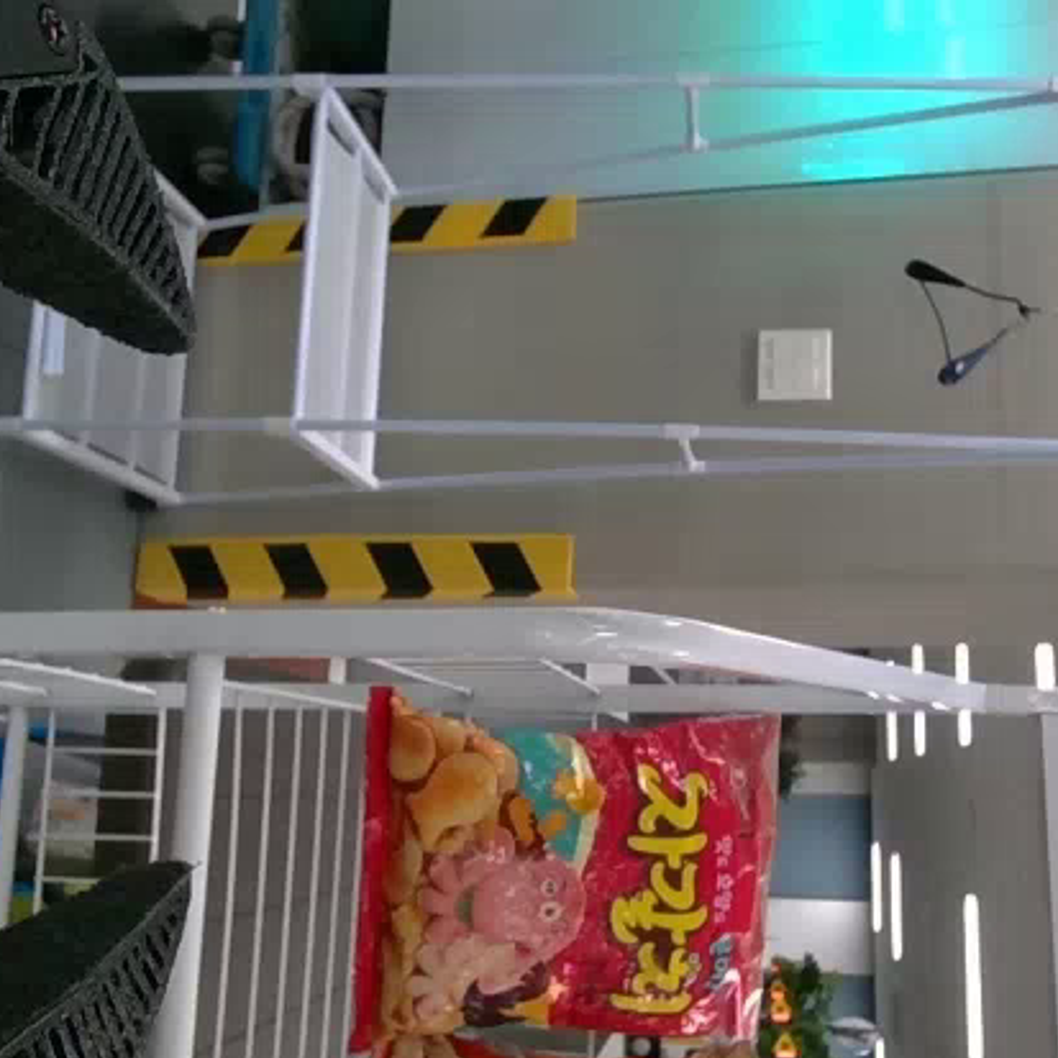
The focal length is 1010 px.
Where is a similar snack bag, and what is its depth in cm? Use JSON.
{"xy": [564, 882], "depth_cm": 48.1}
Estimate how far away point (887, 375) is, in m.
1.635
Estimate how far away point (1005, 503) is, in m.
1.565
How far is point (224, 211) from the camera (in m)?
1.942
